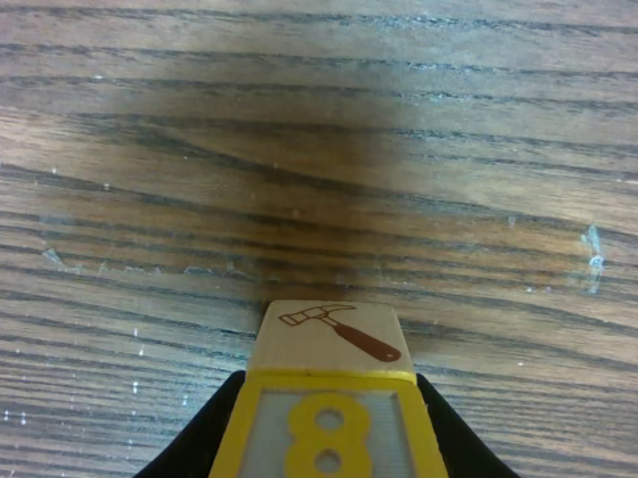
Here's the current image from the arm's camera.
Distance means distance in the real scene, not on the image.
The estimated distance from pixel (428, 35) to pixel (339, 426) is 7.8 cm.
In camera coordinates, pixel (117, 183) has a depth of 9.9 cm.
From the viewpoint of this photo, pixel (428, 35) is 8.9 cm away.
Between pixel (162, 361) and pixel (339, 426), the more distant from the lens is pixel (162, 361).
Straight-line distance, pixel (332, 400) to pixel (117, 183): 6.7 cm.
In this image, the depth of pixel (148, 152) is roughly 9.7 cm.
